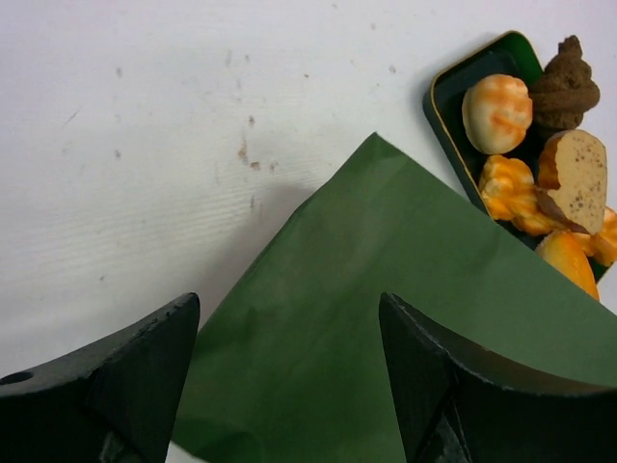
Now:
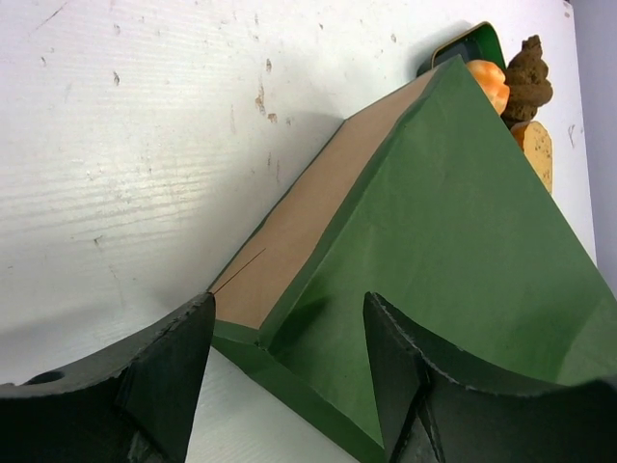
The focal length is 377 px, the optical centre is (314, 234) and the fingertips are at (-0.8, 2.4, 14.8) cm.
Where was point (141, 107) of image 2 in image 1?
[137, 173]
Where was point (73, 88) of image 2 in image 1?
[85, 167]
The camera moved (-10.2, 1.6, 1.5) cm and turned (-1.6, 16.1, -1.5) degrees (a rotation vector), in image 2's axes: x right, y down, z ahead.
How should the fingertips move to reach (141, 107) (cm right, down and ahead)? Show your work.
Same point in image 1: (137, 173)
Lens distortion: small
With the camera's turn undone = (137, 173) rotated by (1.6, -16.1, 1.5) degrees = (-16, 141)
Parallax in x = -16 - 141 = -157 px
Pixels from centre = -16 - 314 = -330 px
Depth = (focal length * move right - pixels from centre * move ahead) / parallax = (377 * (-10.2) - (-330) * 1.5) / (-157) = (-3845.4 - (-495)) / (-157) = -3350.4 / (-157) = 21.3 cm
Right of the camera ~ -10.0 cm
Down from the camera ~ -7.3 cm
From the fingertips = (right, down, depth) - fingertips = (-10.0, -7.3, 21.3) - (-0.8, 2.4, 14.8) = (-9.2, -9.7, 6.5) cm
If I closed now, would that point be between the fingertips? no
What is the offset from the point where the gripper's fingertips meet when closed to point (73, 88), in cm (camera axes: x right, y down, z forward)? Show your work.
Same point in image 1: (85, 167)
Lens distortion: small
With the camera's turn undone = (85, 167) rotated by (1.6, -16.1, 1.5) degrees = (-95, 128)
Parallax in x = -95 - 73 = -168 px
Pixels from centre = -95 - 314 = -409 px
Depth = (focal length * move right - pixels from centre * move ahead) / parallax = (377 * (-10.2) - (-409) * 1.5) / (-168) = (-3845.4 - (-613.5)) / (-168) = -3231.9 / (-168) = 19.2 cm
Right of the camera ~ -12.4 cm
Down from the camera ~ -7.6 cm
From the fingertips = (right, down, depth) - fingertips = (-12.4, -7.6, 19.2) - (-0.8, 2.4, 14.8) = (-11.6, -10.0, 4.4) cm
If I closed now, would that point be between the fingertips? no
